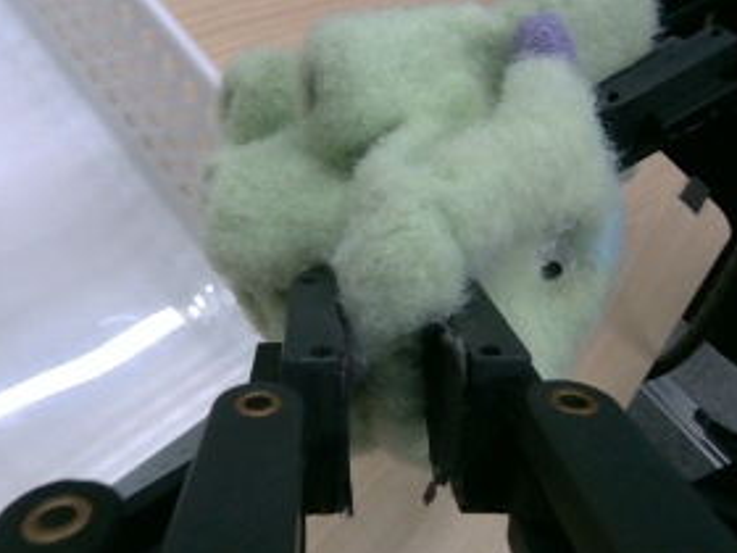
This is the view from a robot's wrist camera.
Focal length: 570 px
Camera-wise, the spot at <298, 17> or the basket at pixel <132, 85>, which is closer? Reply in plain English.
Comparing the spot at <298, 17> with the basket at pixel <132, 85>, the nearer to the camera is the basket at pixel <132, 85>.
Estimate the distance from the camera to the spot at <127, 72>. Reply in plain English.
From the viewpoint of this photo, the spot at <127, 72> is 24.3 centimetres away.
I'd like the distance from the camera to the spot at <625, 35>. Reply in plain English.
The z-distance from the camera to the spot at <625, 35> is 13.1 centimetres.
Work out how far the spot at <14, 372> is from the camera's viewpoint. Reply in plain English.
The z-distance from the camera to the spot at <14, 372> is 20.6 centimetres.
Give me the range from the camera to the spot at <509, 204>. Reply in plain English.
From the lens, the spot at <509, 204> is about 10.5 centimetres away.
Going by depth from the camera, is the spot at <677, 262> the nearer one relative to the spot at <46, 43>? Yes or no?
no
